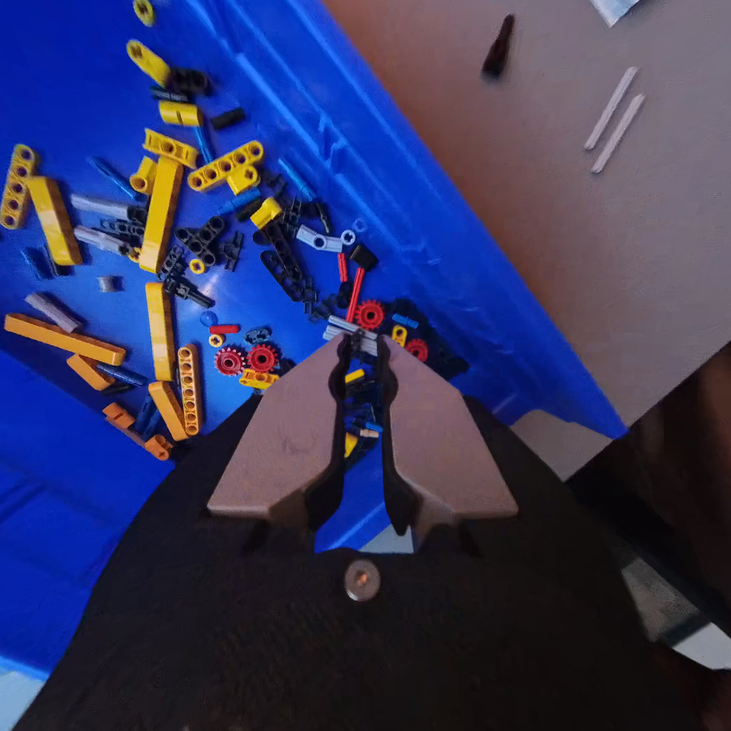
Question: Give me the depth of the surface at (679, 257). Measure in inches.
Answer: Its depth is about 7.7 in.

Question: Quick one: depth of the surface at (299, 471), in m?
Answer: Roughly 0.072 m.

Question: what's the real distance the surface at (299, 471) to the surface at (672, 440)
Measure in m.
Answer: 0.400 m

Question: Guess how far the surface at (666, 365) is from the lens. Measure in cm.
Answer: Roughly 22.0 cm from the viewpoint.

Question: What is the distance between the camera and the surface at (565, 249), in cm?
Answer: Roughly 18.7 cm from the viewpoint.

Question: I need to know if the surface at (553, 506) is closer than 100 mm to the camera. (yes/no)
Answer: yes

